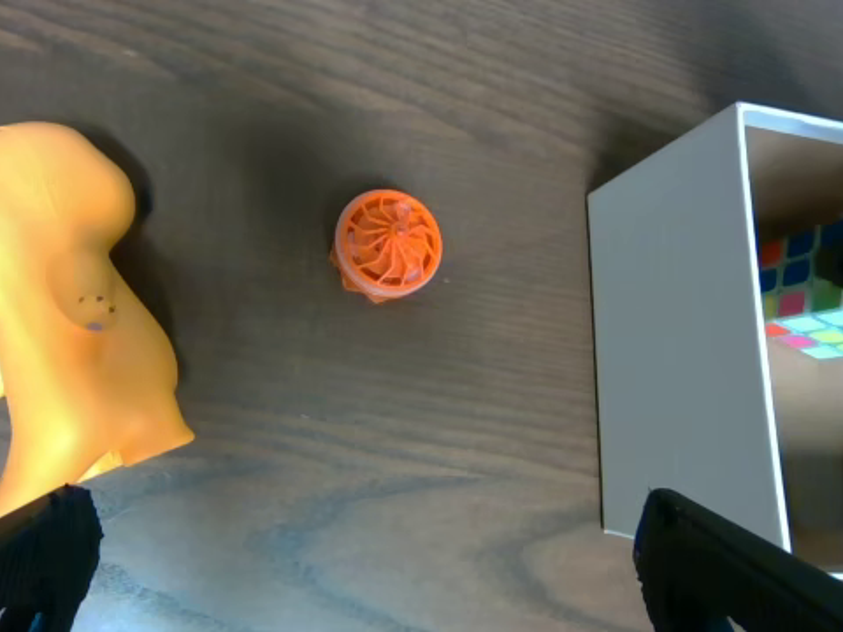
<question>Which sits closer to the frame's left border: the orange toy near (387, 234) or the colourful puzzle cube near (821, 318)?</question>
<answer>The orange toy</answer>
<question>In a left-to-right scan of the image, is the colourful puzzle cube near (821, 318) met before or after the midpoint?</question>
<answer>After</answer>
